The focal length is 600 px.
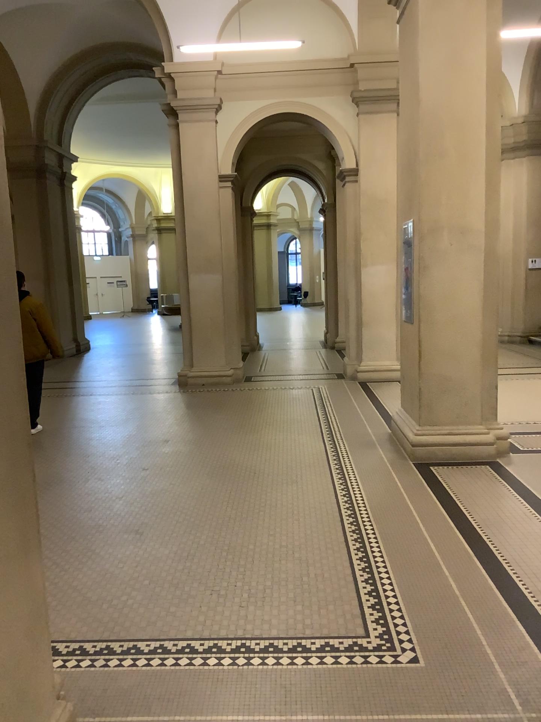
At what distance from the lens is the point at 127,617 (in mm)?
2893

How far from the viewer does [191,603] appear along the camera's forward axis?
301 centimetres

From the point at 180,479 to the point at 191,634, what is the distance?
2.15 m

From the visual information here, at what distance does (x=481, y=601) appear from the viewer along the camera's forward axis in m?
2.94

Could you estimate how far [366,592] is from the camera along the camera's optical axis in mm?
3055

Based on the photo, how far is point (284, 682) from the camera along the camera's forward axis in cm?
241

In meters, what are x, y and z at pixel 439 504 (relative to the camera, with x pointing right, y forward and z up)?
(1.17, 4.13, -1.05)

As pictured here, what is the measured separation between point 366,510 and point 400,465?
97cm

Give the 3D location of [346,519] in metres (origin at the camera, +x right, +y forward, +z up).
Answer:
(0.51, 3.97, -1.10)

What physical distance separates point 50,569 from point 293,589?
4.58 feet

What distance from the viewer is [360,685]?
2381 mm

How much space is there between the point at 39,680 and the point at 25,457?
27.5 inches

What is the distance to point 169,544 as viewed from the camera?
12.1 feet

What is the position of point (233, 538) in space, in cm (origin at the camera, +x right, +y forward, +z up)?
(-22, 375, -116)

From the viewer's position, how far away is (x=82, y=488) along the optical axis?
15.4 feet

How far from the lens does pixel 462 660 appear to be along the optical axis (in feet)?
8.22
